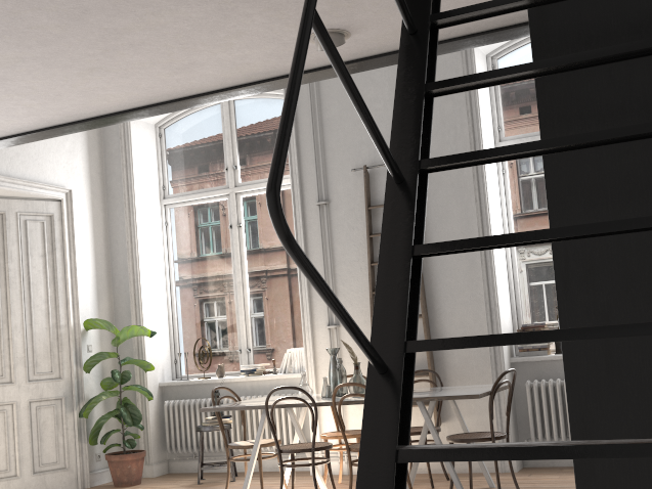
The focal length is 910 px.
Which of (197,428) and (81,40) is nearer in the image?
(81,40)

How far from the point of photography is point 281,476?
6.62 m

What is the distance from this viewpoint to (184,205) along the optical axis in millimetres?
9709

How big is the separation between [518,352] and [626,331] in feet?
20.8

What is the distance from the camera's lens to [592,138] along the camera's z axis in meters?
2.04

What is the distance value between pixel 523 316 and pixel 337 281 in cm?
171

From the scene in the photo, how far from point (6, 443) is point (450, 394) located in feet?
14.0

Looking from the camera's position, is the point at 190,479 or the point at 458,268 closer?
the point at 458,268

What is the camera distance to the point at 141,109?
15.0ft

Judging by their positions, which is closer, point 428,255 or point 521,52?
point 428,255

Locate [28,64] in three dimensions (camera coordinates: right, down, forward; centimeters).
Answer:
(-125, -76, 381)

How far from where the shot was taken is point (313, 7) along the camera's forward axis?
1773mm

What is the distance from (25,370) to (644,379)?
7.01 meters

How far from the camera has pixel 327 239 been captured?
848 cm

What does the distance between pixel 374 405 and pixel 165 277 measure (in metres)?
8.04

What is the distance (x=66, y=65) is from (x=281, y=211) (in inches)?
104

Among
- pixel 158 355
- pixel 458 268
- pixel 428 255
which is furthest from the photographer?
pixel 158 355

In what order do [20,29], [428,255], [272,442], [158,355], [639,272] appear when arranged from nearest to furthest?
[428,255]
[639,272]
[20,29]
[272,442]
[158,355]

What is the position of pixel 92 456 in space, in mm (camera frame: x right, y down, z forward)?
(-2294, 2087, 8789)

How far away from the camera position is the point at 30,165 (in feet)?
27.9

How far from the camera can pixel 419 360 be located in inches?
317

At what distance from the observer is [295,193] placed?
8646 mm

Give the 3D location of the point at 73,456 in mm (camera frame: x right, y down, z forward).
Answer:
(-2422, 2034, 8559)
